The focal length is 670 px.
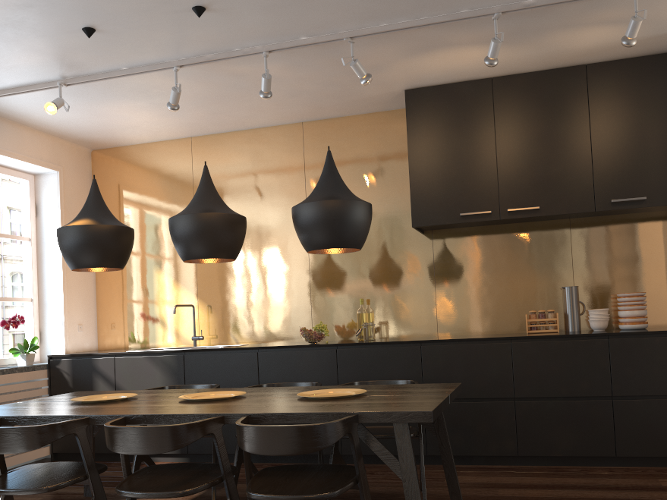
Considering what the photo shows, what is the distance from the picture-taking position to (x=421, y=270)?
549 centimetres

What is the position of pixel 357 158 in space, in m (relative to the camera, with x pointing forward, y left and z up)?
(5.73, -0.20, 0.77)

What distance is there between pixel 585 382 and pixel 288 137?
318 cm

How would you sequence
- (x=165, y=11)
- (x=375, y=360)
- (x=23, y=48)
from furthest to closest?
1. (x=375, y=360)
2. (x=23, y=48)
3. (x=165, y=11)

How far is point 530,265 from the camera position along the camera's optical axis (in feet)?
17.2

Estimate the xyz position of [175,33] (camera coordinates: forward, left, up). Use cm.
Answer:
(405, 92, 127)

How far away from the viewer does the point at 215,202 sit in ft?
11.7

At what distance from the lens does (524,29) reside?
13.8 ft

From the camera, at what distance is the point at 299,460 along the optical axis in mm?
4963

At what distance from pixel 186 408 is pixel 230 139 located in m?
3.42

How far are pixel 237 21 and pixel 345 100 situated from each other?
1.59 m

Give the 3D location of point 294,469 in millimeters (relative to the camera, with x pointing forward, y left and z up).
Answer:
(2931, 176, -974)

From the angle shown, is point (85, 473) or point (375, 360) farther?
point (375, 360)

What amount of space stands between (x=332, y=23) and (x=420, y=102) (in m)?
1.32

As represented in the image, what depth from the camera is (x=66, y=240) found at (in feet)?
12.0

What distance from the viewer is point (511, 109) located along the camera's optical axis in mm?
4920

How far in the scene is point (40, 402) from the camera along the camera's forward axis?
379cm

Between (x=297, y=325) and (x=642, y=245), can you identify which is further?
(x=297, y=325)

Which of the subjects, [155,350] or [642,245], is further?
[155,350]

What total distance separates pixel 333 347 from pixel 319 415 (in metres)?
2.17

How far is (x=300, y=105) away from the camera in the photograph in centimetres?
545

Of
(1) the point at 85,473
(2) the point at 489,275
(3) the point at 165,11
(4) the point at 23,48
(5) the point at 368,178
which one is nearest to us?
(1) the point at 85,473

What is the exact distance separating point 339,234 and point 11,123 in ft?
11.8
